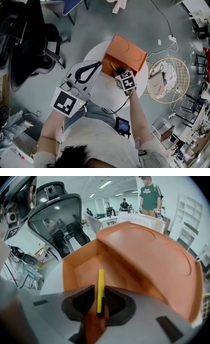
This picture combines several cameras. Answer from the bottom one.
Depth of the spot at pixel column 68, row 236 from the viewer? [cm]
38.9
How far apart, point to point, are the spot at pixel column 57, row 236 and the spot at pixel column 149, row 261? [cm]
61.4
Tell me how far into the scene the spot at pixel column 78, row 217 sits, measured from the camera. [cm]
41.0
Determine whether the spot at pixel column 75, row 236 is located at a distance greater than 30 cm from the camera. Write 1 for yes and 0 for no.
1
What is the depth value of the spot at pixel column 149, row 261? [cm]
6.9
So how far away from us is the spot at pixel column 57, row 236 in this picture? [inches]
14.0
